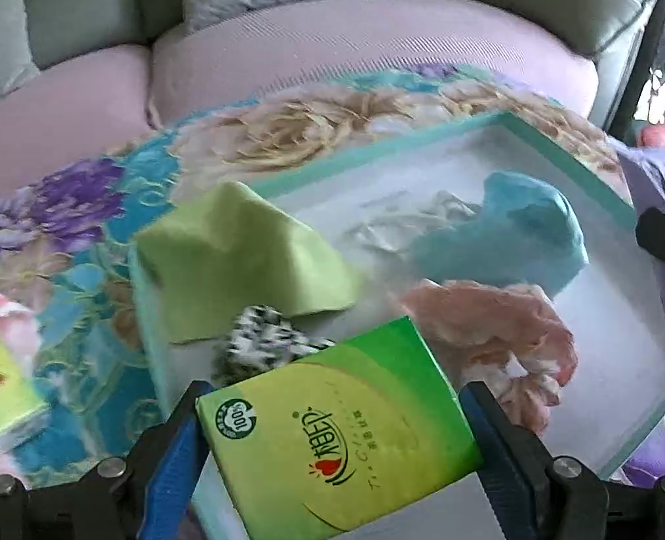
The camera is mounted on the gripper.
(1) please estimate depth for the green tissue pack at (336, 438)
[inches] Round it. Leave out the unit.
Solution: 4
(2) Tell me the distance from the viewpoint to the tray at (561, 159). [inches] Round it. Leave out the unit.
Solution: 10
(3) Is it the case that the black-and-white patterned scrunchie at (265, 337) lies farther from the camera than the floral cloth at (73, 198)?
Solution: no
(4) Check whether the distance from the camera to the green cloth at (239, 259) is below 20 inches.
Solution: yes
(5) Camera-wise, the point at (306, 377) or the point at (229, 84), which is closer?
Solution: point at (306, 377)
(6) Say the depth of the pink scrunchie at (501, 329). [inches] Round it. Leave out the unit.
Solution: 6
